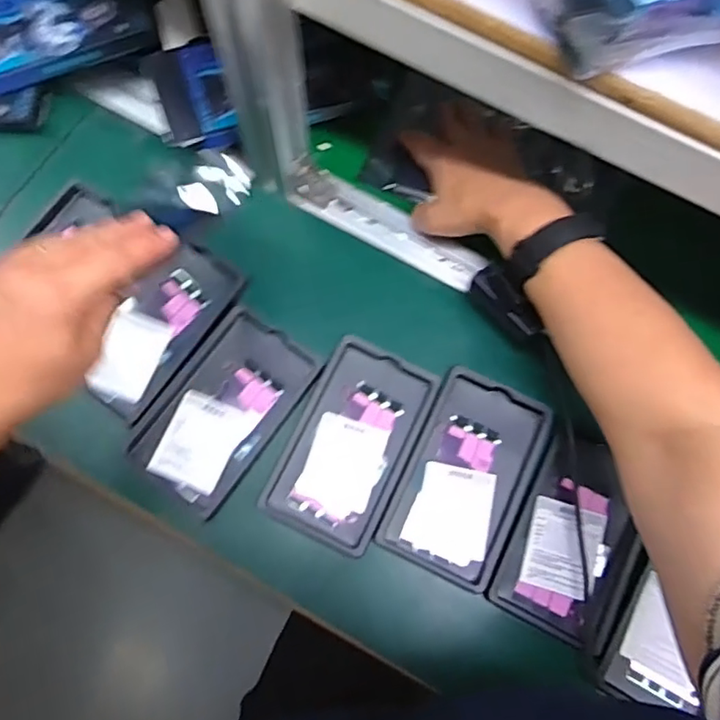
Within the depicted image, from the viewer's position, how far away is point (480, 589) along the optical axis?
44.0cm

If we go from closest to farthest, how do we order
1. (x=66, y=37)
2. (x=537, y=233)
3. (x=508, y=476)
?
(x=537, y=233)
(x=508, y=476)
(x=66, y=37)

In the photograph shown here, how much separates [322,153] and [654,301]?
0.332 metres

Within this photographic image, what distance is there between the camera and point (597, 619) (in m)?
0.436

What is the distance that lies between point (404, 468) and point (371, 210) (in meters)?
0.240

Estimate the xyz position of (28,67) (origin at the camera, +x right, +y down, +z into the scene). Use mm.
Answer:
(-300, -265, 524)

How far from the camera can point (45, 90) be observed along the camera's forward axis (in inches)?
21.56

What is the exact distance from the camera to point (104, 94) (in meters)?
0.559

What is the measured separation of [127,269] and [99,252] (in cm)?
1.8

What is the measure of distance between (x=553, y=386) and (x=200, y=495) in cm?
30.0

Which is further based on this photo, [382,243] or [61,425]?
[382,243]

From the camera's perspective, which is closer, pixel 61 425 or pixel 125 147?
pixel 61 425

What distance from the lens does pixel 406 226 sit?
1.763 feet

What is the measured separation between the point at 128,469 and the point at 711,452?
1.338 ft

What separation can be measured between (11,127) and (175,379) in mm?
295

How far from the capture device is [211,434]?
474mm

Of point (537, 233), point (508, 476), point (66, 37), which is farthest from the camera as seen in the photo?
point (66, 37)

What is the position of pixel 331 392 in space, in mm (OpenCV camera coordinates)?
(-24, 27, 486)

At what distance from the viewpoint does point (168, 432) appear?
474mm

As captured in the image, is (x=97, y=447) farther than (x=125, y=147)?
No

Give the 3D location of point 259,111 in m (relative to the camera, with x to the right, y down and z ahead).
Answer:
(-0.075, -0.187, 0.435)

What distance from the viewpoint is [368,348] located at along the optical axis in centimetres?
48.8

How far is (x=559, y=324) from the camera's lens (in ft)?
1.356
